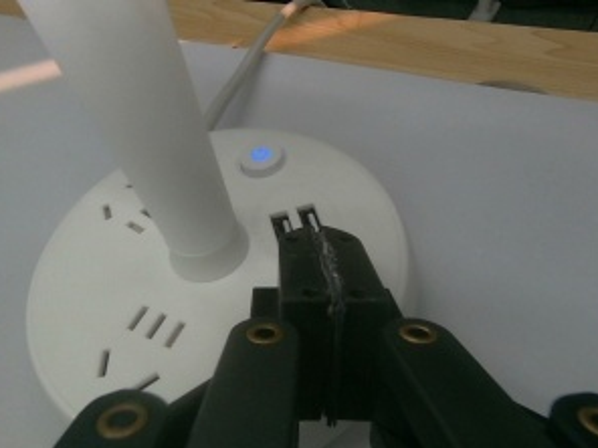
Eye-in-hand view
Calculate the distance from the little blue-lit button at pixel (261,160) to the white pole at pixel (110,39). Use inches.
3 in
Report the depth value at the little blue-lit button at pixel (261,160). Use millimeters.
150 mm
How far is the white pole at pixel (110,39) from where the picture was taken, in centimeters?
7 cm
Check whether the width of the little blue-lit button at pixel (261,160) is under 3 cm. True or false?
True
